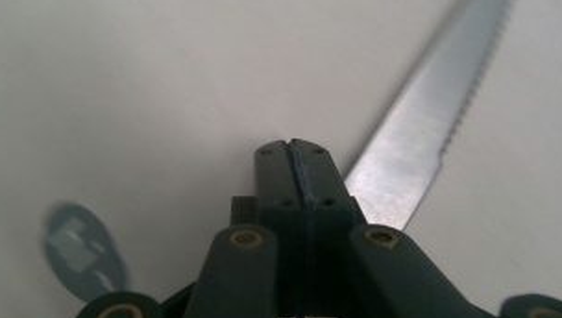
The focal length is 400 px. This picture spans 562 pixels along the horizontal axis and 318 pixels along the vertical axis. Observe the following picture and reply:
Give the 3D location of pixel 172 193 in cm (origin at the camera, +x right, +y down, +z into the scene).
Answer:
(-3.0, 0.9, 11.0)

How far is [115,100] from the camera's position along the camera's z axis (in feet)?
0.360

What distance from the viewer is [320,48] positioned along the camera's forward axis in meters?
0.116

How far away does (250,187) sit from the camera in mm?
112

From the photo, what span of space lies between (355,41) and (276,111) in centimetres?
3.1

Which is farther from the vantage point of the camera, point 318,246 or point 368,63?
point 368,63

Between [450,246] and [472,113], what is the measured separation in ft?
0.126

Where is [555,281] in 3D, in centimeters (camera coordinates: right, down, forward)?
(7.6, 3.4, 11.9)

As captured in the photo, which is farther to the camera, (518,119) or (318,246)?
(518,119)

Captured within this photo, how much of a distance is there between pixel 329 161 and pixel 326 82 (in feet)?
0.110

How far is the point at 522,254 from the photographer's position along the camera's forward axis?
0.118m

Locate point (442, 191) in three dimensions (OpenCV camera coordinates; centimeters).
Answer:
(4.5, 0.9, 11.7)

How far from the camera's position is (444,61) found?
11.9cm

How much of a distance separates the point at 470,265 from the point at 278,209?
0.072 metres

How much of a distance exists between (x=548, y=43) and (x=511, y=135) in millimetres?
30

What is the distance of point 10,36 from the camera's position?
0.108 m

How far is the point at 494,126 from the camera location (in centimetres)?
11.9

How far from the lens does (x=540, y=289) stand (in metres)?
0.118

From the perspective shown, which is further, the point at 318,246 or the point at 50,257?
the point at 50,257

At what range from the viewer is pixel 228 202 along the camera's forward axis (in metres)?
0.112

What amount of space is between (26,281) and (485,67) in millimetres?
143
